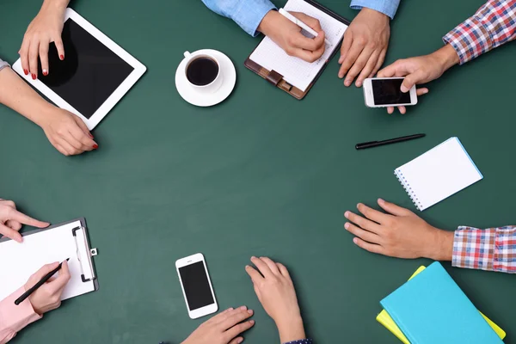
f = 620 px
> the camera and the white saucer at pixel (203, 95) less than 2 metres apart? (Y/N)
Y
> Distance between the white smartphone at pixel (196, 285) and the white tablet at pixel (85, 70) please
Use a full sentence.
The white tablet at pixel (85, 70) lies at a distance from the white smartphone at pixel (196, 285) of about 0.51 metres.
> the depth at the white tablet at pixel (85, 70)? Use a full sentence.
The distance between the lens and the white tablet at pixel (85, 70) is 1.33 metres.
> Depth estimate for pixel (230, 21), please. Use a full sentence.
The camera sees pixel (230, 21) at a depth of 1.35 metres.
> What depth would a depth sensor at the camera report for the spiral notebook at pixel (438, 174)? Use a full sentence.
The spiral notebook at pixel (438, 174) has a depth from the camera of 1.25 metres.
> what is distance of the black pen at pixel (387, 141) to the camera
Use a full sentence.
The black pen at pixel (387, 141) has a depth from the camera of 1.27 metres.
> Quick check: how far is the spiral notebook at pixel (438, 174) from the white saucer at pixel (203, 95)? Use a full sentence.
The real-world distance between the spiral notebook at pixel (438, 174) and the white saucer at pixel (203, 95) is approximately 0.51 metres.
